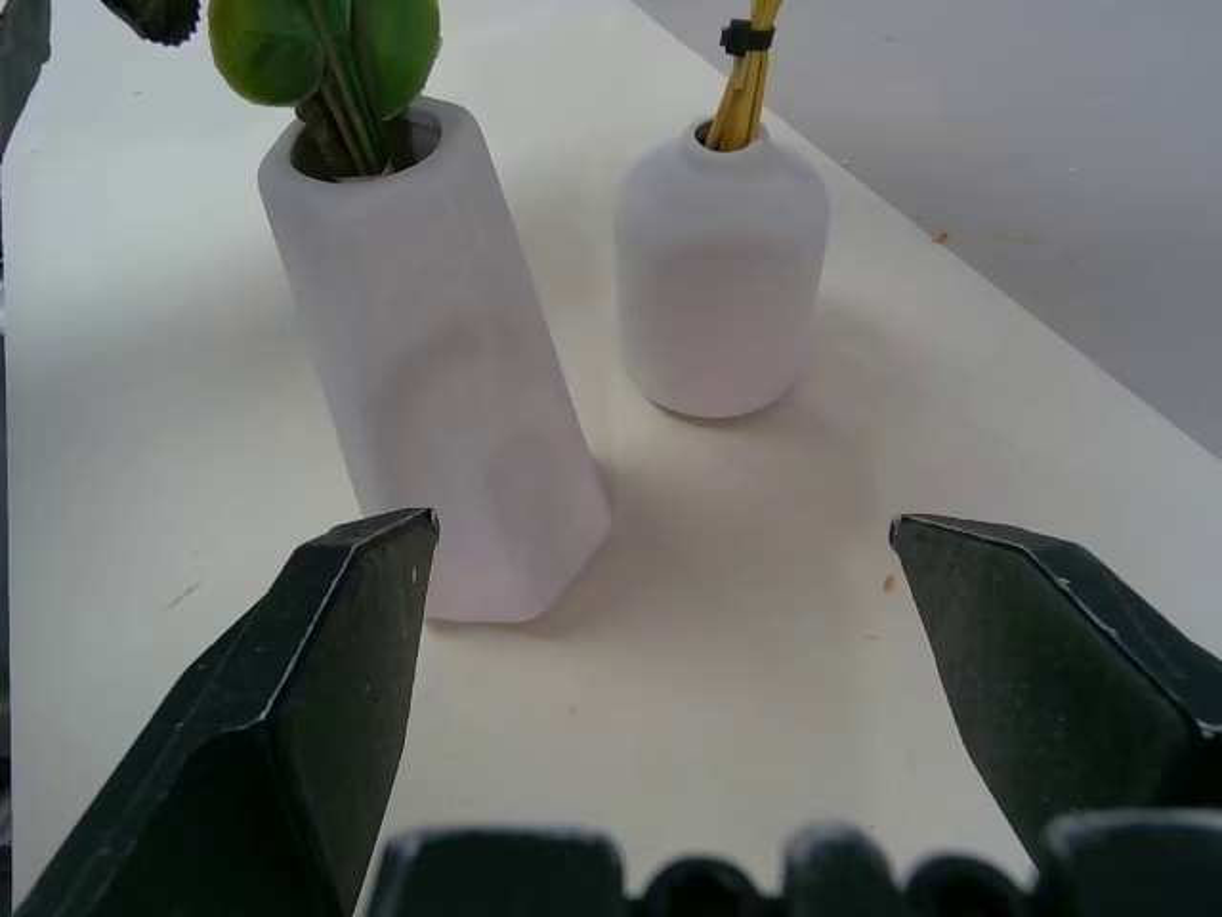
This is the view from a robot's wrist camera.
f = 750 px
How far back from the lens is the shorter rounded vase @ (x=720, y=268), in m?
Somewhere near 0.234 meters.

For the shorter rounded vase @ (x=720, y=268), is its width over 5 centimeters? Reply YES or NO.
YES.

